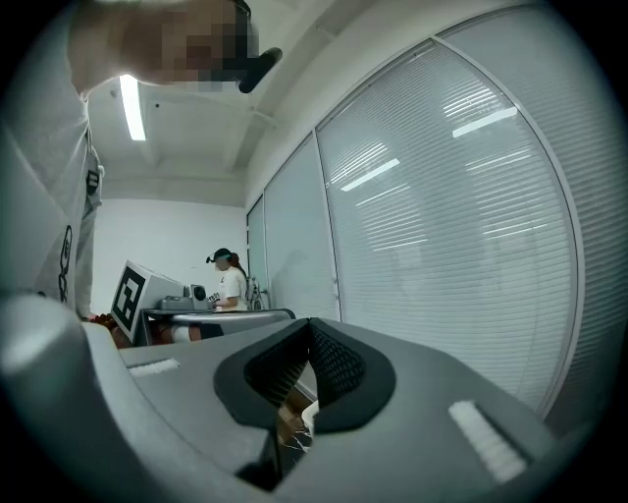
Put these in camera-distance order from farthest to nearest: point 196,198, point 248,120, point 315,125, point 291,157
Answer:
point 196,198 → point 248,120 → point 291,157 → point 315,125

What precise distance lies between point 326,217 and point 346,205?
16.9cm

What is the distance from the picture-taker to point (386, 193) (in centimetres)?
64.0

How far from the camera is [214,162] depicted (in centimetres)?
238.8

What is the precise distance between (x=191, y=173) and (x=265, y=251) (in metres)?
2.264

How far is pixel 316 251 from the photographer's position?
1034 mm

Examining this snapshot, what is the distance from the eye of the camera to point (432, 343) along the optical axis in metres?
0.461

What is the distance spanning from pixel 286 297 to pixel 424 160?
143.1 centimetres

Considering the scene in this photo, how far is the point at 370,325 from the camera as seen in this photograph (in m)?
0.693

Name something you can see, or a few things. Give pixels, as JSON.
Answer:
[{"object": "distant person", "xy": [233, 280]}]

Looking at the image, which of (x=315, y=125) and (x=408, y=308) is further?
(x=315, y=125)

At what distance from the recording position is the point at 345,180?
2.705 feet

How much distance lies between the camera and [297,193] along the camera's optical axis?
122.5 centimetres

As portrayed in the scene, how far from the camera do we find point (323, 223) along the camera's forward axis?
979 mm

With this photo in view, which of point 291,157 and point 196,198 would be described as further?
point 196,198

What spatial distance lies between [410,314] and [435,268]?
0.226 metres

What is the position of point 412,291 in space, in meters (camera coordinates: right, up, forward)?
(0.423, -0.179, 0.552)

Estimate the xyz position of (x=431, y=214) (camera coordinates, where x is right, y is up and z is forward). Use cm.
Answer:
(46.7, 13.8, 49.1)
